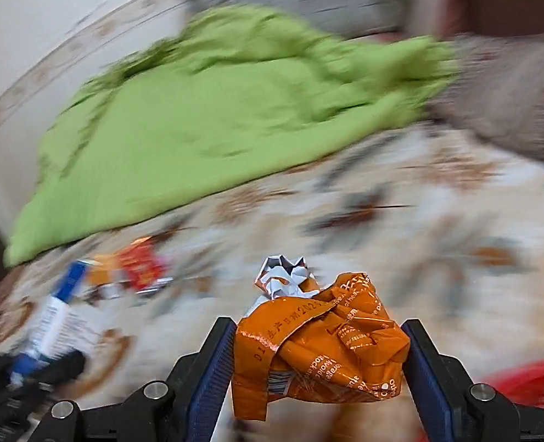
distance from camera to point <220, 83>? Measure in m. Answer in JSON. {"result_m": 0.791}
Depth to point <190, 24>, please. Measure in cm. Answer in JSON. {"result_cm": 85.8}
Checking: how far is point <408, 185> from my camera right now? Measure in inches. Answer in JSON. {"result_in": 18.1}
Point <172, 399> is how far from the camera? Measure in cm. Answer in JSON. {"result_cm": 7.3}
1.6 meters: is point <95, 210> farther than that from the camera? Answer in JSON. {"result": false}
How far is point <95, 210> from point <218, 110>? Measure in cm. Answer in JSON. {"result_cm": 37.9}
